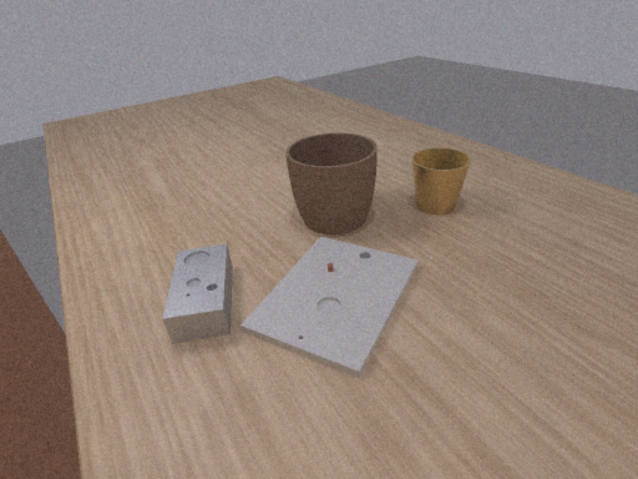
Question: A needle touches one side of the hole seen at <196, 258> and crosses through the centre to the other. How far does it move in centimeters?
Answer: 3.1 centimetres

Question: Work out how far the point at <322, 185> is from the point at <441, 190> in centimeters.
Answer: 17.9 centimetres

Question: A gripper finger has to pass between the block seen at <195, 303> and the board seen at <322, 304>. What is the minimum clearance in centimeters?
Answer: 1.2 centimetres

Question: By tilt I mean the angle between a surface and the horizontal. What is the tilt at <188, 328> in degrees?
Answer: 90 deg

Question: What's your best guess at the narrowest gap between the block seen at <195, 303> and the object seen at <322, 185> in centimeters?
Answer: 11.8 centimetres

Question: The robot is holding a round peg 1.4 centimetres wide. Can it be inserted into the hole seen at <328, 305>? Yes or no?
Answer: yes

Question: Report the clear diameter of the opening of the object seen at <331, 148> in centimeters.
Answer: 11.6 centimetres

